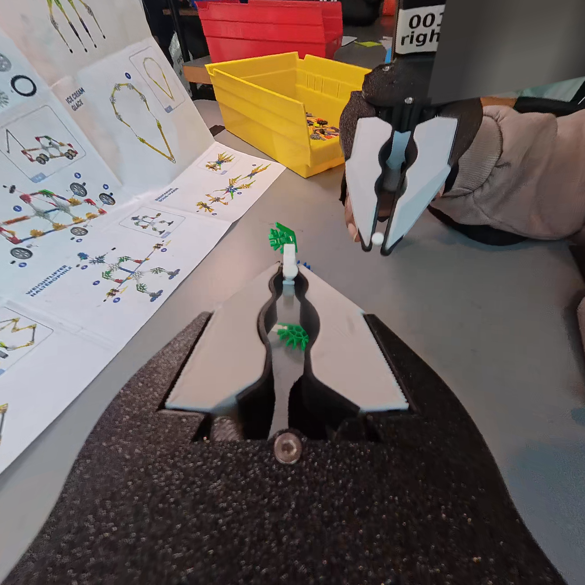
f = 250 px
Is distance camera to the spot at (52, 487) smaller than 10 cm? Format: JSON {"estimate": false}
Camera-to-spot at (361, 85) range? [centimetres] Format: JSON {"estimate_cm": 44.3}
Tell me the distance between the spot at (115, 380) and the spot at (14, 123). [centimetres] Format: JSON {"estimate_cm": 27.1}
Is the camera closer to the spot at (193, 303) than to the spot at (395, 486)? Format: JSON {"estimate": false}
